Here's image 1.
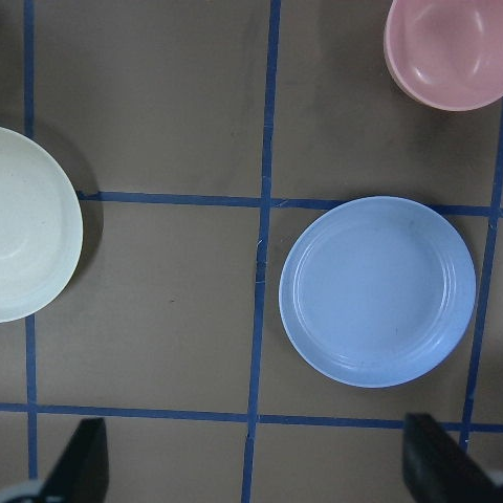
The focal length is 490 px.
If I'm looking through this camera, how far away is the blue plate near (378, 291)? Approx. 52.0 centimeters
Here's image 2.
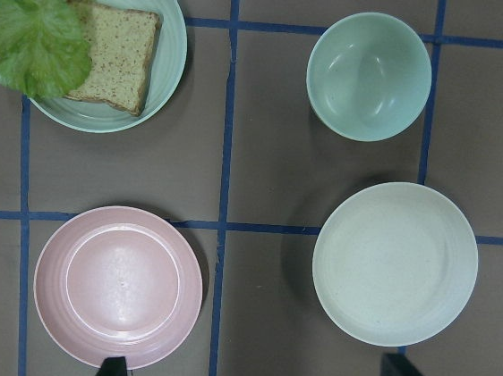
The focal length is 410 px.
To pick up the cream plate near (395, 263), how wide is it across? Approx. 19.9 centimeters
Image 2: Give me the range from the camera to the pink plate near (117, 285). Approx. 52.1 centimeters
